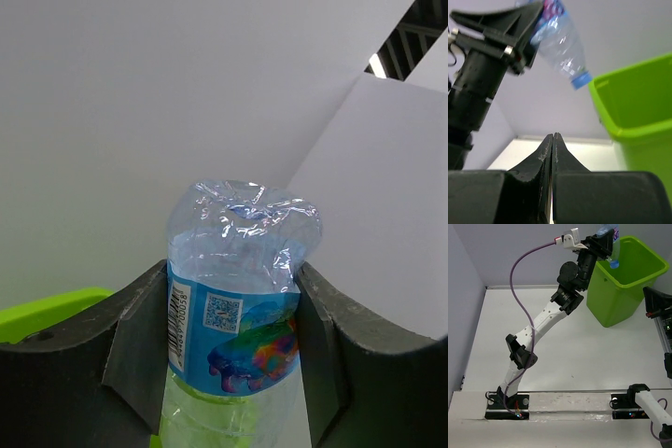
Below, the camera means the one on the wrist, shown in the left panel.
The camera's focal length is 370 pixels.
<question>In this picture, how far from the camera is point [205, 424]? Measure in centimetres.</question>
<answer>roughly 14.2 cm</answer>
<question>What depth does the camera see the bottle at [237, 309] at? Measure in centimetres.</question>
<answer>roughly 11.6 cm</answer>
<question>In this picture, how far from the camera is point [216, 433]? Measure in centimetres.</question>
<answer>roughly 14.3 cm</answer>
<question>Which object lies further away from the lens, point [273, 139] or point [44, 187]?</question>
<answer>point [273, 139]</answer>
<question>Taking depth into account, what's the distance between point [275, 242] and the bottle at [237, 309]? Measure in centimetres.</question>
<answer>roughly 2.6 cm</answer>
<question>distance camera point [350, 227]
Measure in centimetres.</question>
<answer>roughly 62.6 cm</answer>
